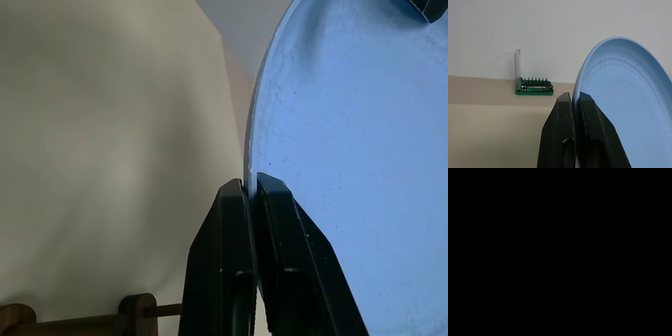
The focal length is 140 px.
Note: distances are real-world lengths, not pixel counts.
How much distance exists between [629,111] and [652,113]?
0.164ft

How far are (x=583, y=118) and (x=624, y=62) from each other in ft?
0.416

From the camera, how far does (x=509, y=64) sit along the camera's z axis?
608mm

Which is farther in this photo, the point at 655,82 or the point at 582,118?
the point at 655,82

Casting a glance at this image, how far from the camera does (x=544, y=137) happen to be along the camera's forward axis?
0.063 metres

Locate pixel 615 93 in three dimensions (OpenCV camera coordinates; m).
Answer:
(0.060, 0.009, 0.150)

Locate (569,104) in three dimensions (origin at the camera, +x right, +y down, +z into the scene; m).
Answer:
(0.005, 0.011, 0.077)

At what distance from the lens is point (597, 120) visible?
0.068m

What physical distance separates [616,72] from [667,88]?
0.313 ft

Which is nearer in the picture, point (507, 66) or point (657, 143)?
point (657, 143)

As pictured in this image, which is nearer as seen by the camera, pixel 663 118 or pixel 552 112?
pixel 552 112

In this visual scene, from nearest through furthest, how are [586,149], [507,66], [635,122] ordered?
[586,149]
[635,122]
[507,66]

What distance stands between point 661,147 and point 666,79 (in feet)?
0.300

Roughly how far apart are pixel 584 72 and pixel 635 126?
102 mm

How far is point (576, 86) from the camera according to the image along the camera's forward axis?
91 mm

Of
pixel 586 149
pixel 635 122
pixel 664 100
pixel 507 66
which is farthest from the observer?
pixel 507 66

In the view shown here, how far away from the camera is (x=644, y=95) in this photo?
0.180m

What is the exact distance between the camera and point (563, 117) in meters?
0.069

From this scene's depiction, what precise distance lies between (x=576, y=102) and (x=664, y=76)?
0.174 m

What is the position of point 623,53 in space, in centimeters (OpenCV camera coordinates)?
(7.5, -3.7, 16.4)

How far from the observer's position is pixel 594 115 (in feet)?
0.229

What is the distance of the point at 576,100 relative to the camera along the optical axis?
0.084m

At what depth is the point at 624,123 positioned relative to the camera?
5.78 inches
